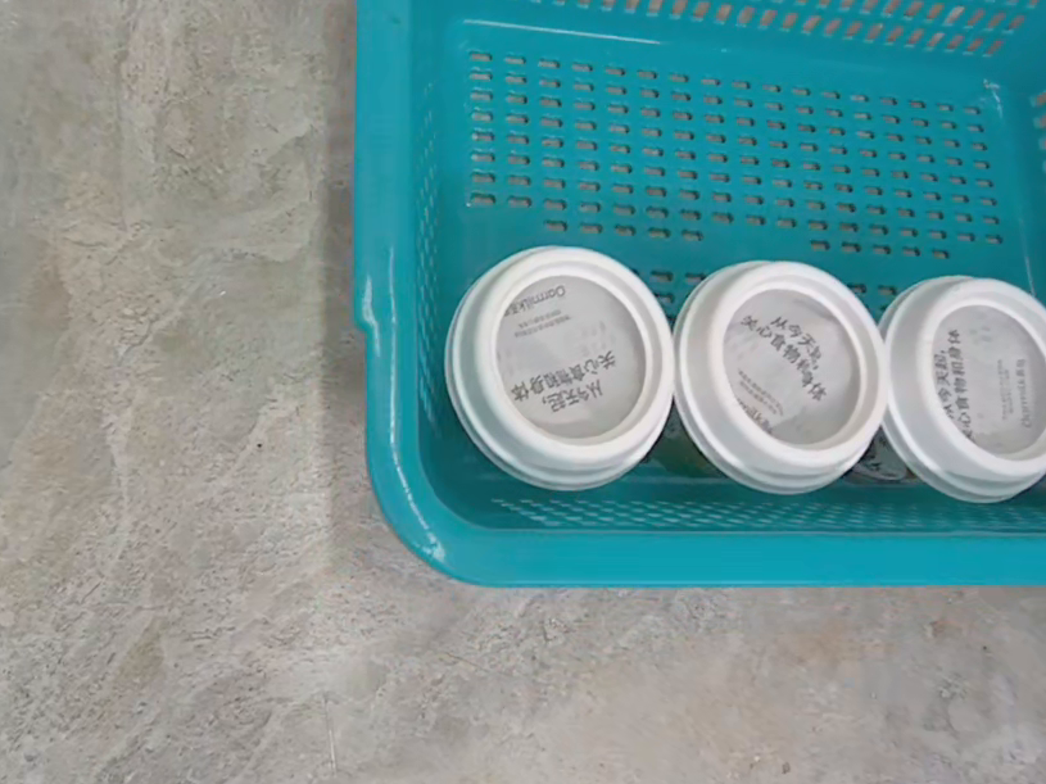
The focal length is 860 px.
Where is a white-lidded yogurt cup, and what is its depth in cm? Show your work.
Location: (562, 368)
Endpoints: (445, 368), (674, 368)
Size in the image = 674 − 445 = 229 px
Physical size ≈ 6.9 cm
Distance = focal length × physical size ÷ size in the image = 860 × 6.9 ÷ 229 = 25.9 cm
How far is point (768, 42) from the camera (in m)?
0.387
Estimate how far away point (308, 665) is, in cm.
29.5
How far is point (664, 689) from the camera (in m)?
0.316
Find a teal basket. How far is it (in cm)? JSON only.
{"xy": [760, 10], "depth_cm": 37.3}
